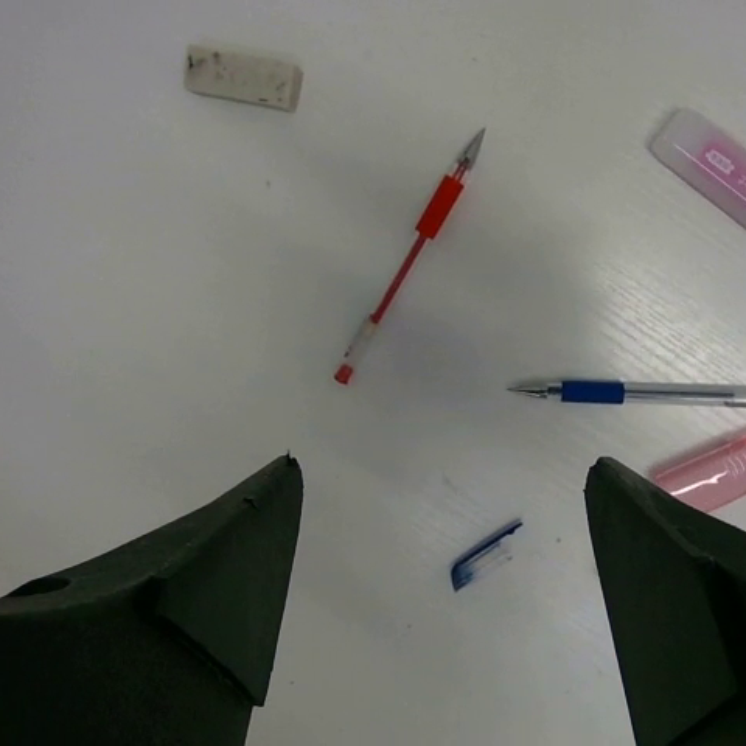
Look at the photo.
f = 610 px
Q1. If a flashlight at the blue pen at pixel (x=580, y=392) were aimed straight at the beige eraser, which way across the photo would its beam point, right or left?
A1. Left

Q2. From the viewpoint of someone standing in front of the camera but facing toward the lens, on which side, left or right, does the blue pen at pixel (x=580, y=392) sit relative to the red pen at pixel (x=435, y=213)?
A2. Left

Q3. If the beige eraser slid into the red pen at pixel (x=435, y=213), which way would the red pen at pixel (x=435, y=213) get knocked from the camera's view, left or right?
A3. Right

